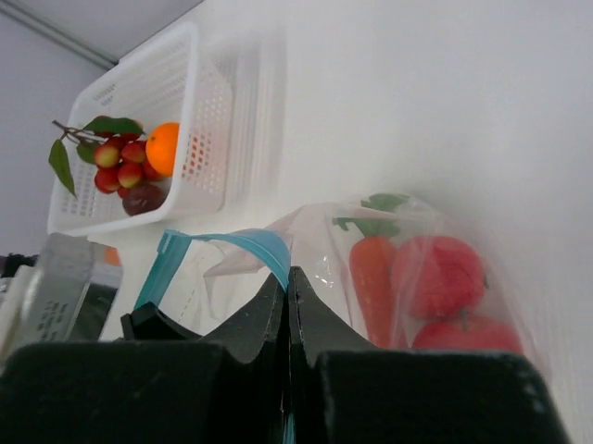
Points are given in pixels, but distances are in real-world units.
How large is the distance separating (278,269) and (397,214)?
0.736ft

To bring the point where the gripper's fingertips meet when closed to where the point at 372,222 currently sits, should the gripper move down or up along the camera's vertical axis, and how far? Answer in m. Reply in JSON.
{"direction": "up", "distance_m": 0.023}

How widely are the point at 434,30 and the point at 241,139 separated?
0.27m

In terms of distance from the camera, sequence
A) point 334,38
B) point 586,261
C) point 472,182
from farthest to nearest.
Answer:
point 334,38 > point 472,182 > point 586,261

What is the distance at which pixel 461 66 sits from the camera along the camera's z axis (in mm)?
339

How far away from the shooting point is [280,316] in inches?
3.70

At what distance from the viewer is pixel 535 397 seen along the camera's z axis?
0.103 feet

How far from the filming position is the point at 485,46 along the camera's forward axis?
0.33 m

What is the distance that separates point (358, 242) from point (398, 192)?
7.3cm

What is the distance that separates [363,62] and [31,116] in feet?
2.28

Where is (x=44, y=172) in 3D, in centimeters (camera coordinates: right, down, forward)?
(-51.7, -10.8, 73.8)

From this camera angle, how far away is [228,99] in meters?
0.52

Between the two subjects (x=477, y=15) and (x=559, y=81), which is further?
(x=477, y=15)

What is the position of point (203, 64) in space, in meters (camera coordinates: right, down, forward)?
(-0.118, -0.203, 0.456)

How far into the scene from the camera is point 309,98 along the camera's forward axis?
0.45 meters

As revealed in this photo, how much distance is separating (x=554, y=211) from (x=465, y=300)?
0.10 meters

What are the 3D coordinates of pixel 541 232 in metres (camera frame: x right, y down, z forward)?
(0.186, 0.006, 0.273)

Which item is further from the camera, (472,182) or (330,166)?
(330,166)

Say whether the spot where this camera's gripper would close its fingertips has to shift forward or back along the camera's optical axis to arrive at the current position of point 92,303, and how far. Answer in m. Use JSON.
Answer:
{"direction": "back", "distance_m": 0.031}

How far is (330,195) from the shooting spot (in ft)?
1.30

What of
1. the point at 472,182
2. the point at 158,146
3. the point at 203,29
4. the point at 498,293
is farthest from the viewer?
the point at 203,29

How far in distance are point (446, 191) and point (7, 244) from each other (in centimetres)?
76.4

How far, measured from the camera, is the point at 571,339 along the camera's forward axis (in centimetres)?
25.0

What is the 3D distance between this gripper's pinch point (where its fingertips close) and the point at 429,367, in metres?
0.12

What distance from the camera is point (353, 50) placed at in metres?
0.42

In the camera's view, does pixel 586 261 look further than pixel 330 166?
No

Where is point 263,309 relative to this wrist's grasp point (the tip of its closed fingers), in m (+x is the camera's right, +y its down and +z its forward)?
(-0.005, 0.003, -0.051)
